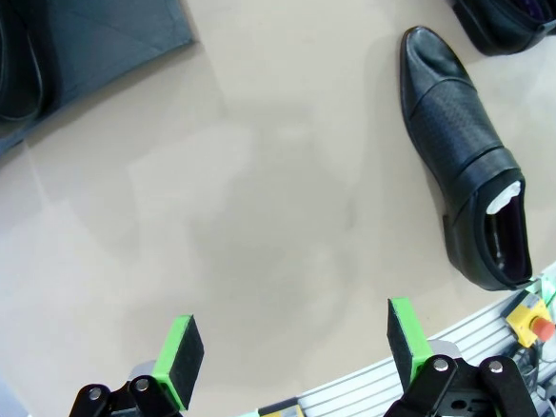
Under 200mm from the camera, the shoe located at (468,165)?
nope

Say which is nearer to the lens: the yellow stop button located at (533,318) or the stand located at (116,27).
the stand

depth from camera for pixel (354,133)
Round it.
approx. 33cm

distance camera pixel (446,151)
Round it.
approx. 28cm

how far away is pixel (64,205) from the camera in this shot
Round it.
approx. 32cm

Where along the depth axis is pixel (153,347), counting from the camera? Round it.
approx. 36cm

